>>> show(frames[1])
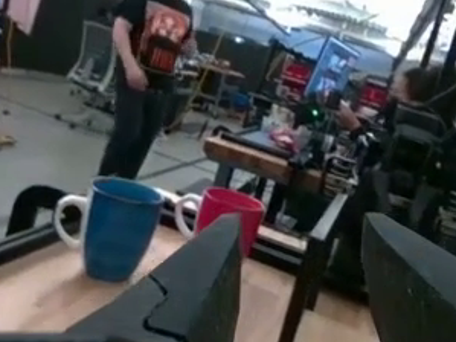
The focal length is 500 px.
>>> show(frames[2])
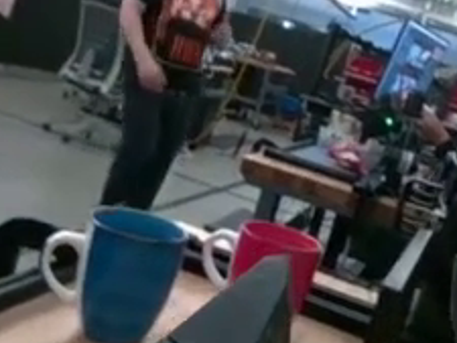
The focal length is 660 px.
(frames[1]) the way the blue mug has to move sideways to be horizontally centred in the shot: right.
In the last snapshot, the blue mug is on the left.
